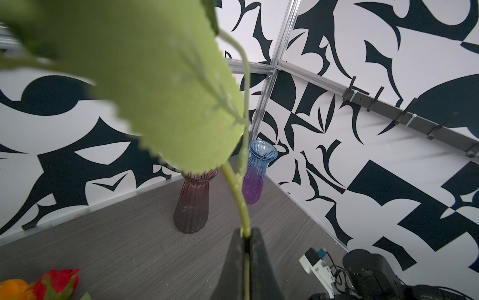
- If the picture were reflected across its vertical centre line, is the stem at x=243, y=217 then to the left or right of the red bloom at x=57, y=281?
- left
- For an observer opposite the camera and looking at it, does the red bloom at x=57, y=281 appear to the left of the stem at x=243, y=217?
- no
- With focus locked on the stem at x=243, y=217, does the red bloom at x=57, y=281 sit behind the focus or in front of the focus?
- behind the focus
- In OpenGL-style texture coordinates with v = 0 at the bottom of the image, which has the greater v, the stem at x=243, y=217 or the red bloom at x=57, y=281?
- the stem
